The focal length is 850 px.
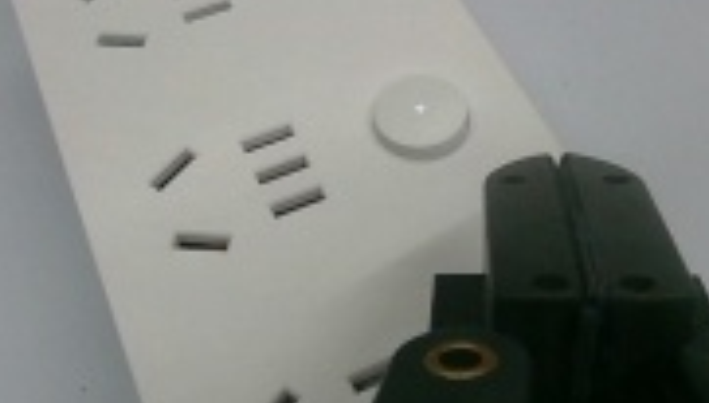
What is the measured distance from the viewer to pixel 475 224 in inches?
4.70

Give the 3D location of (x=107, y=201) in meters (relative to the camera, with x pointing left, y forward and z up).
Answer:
(0.034, 0.129, 0.000)

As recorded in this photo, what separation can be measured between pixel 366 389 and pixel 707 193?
0.273 feet

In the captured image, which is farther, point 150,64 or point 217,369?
point 150,64

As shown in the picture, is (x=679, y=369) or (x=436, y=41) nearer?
(x=679, y=369)

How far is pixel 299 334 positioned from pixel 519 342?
1.57 inches

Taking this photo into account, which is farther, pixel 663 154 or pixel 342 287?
pixel 663 154

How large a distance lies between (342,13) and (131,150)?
41 millimetres

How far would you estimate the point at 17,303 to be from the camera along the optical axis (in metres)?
0.158

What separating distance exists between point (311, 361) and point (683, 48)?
113 millimetres

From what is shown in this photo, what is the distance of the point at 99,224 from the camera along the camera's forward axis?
12.7 cm

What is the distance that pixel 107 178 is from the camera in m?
0.132

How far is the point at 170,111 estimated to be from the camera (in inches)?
5.42

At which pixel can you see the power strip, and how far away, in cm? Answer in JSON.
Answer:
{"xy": [252, 134], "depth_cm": 13.3}

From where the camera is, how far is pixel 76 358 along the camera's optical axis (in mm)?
150

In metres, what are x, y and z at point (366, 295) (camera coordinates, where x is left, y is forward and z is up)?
(-0.002, 0.115, -0.013)

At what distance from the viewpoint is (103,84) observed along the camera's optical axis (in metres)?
0.143

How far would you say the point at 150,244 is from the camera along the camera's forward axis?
0.406 ft
